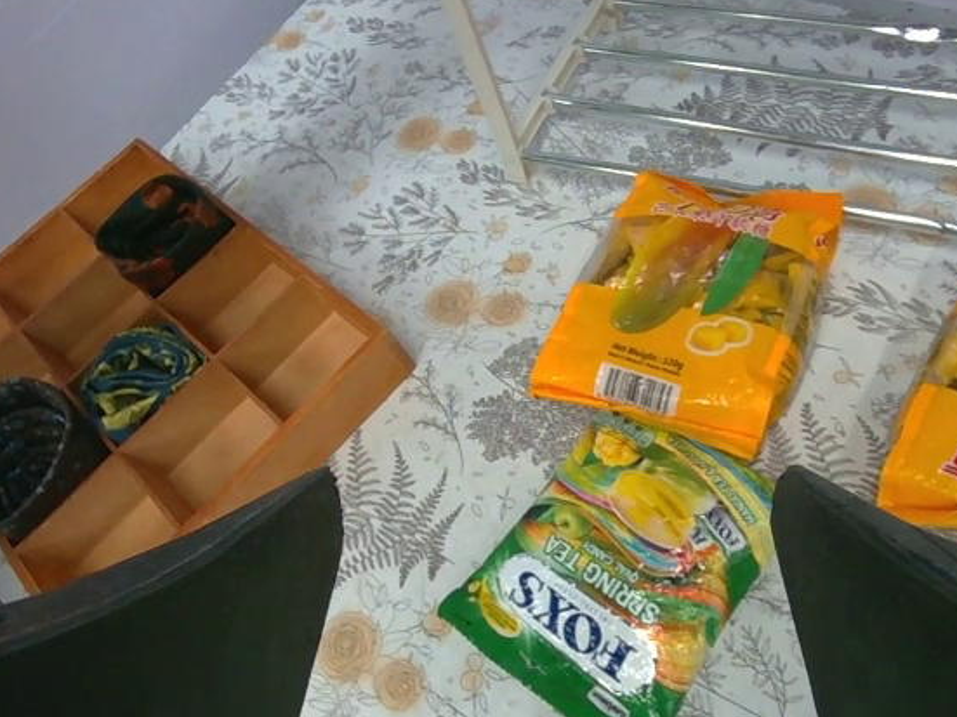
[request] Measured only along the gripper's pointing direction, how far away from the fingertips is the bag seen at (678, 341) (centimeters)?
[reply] 20.1 cm
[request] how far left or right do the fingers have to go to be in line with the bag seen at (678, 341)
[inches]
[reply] Right 2.5 in
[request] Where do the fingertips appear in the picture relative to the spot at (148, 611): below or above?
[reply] Above
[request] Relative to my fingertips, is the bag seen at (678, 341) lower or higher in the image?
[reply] Higher
